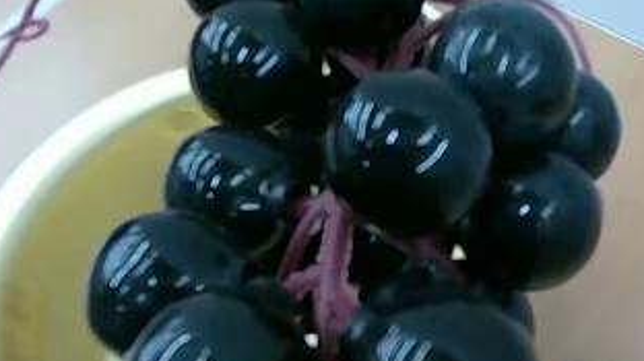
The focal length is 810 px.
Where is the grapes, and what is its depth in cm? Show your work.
Position in the image: (374, 182)
Opposite edges: (353, 89), (466, 212)
Size in the image = √((466 - 353)² + (212 - 89)²) = 167 px
True size ≈ 2.1 cm
Depth = focal length × true size / size in the image = 810 × 2.1 / 167 = 10.2 cm
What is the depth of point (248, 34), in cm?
11.6
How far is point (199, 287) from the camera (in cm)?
10.1
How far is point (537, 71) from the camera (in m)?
0.109
